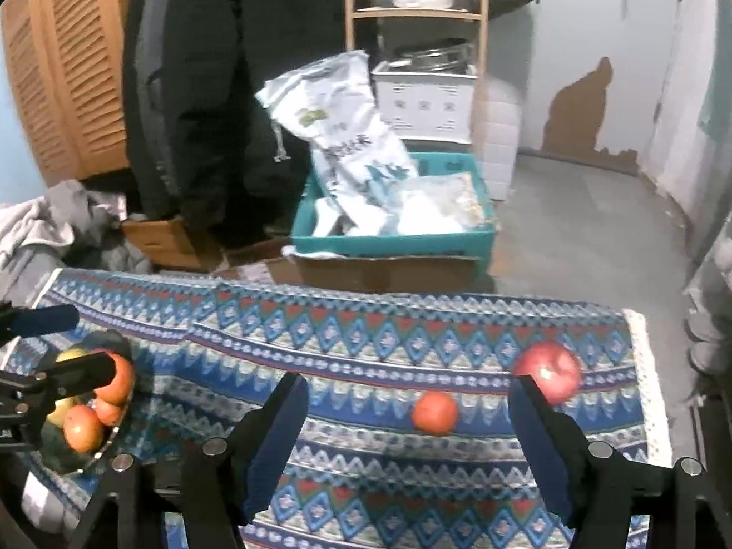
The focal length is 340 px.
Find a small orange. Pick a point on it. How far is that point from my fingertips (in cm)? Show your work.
Where the fingertips would meet: at (410, 387), depth ≈ 12.9 cm
Small orange: at (434, 413), depth ≈ 31.7 cm
Ahead = object depth − fingertip depth = 31.7 − 12.9 = 18.8 cm
Right of the fingertips ≈ 2.5 cm
Down from the fingertips ≈ 8.0 cm
Straight-line distance = √(ahead² + right² + down²) = √(18.8² + 2.5² + 8.0²) = 20.6 cm
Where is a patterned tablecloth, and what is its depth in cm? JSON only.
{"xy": [400, 510], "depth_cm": 28.5}
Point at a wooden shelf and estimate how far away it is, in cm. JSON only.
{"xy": [419, 14], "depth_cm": 55.4}
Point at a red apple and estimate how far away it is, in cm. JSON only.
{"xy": [548, 372], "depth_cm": 31.3}
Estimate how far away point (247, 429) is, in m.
0.082
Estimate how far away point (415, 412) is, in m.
0.325
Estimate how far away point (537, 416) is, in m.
0.088
